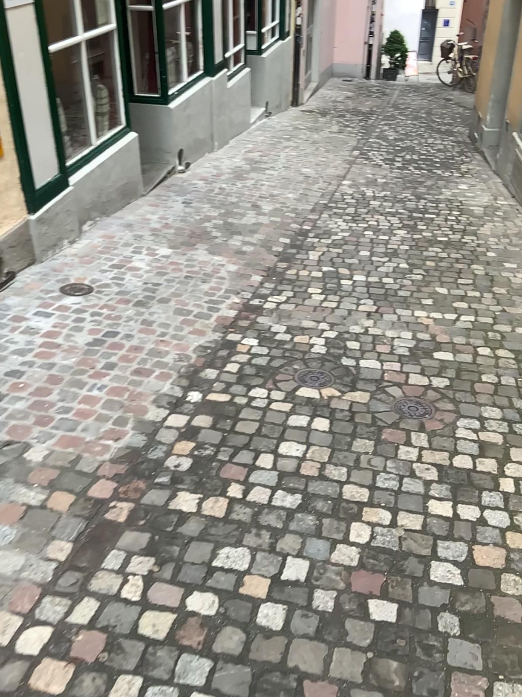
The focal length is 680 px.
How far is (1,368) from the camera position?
3088mm

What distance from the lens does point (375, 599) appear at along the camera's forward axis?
2024 mm

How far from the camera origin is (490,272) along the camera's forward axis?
4480 mm

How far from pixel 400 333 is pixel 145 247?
1.95 meters

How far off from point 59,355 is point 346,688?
2056mm

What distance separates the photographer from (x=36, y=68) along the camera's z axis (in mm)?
3842

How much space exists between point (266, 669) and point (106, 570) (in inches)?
23.1

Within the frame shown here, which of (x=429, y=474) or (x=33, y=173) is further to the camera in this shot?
(x=33, y=173)

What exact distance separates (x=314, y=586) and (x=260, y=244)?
10.4ft

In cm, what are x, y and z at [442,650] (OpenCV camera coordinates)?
(49, 82, 187)

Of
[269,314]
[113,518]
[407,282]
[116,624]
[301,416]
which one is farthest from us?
[407,282]

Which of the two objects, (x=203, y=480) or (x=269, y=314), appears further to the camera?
(x=269, y=314)

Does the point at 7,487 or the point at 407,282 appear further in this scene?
the point at 407,282

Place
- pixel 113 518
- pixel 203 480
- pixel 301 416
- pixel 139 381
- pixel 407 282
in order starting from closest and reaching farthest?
pixel 113 518 < pixel 203 480 < pixel 301 416 < pixel 139 381 < pixel 407 282

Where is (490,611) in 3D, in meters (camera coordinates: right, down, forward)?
(0.67, 0.76, 1.99)

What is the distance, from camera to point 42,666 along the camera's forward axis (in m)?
1.79

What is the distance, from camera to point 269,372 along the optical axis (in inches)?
128

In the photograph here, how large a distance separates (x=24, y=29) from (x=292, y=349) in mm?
2283

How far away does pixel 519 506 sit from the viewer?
2.41 metres

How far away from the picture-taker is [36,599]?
1987mm

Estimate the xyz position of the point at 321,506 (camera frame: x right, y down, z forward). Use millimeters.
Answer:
(210, 549, 2393)

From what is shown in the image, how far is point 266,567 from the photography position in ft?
7.02

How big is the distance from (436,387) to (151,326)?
1.49m
